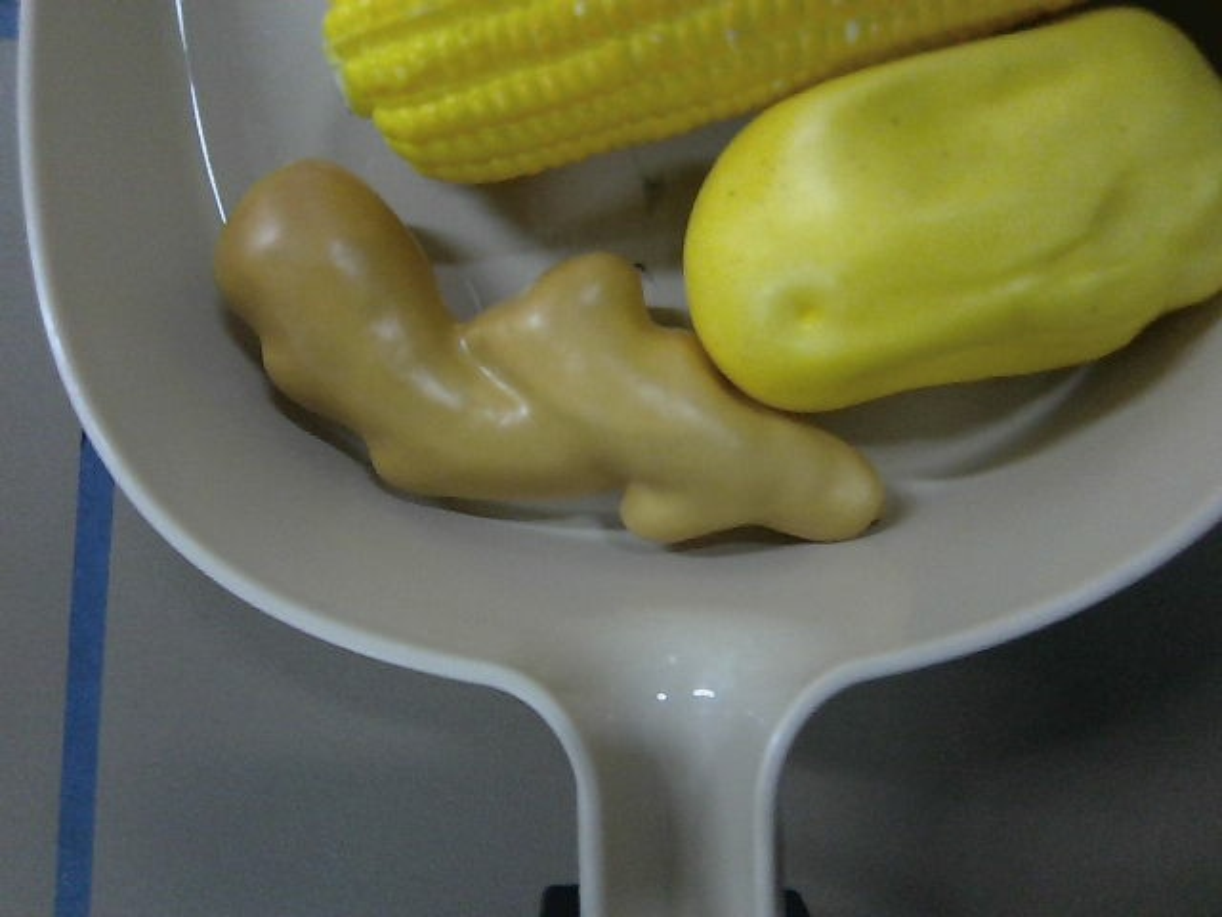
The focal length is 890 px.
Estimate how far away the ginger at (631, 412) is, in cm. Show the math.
Actual size ~ 13.1 cm
Opposite edges: (218, 279), (881, 493)
Size in pixels = sqrt((881 - 218)**2 + (493 - 279)**2) = 697 px
Distance = focal length * actual size / size in pixels = 890 * 13.1 / 697 = 16.7 cm
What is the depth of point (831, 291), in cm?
13.5
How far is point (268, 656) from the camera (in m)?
0.210
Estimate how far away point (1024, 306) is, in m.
0.133
